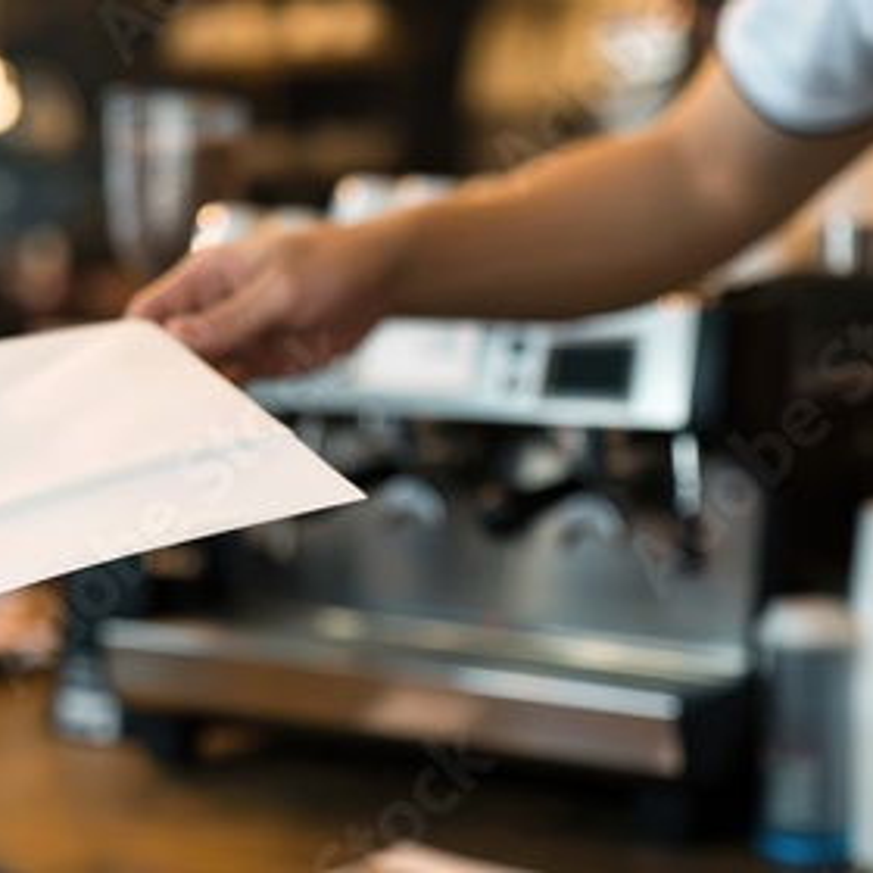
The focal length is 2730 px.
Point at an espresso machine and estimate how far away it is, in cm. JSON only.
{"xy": [531, 537], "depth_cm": 223.5}
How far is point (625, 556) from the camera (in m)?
2.168
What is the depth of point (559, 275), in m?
2.031
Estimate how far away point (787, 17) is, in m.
1.931
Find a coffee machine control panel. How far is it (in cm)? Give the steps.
Location: (516, 372)
Opposite edges: (250, 385), (699, 360)
Size in pixels = sqrt((699 - 250)^2 + (385 - 360)^2) = 450 px
True size ≈ 35.3 cm
Depth = focal length * true size / size in pixels = 2730 * 35.3 / 450 = 214.2 cm
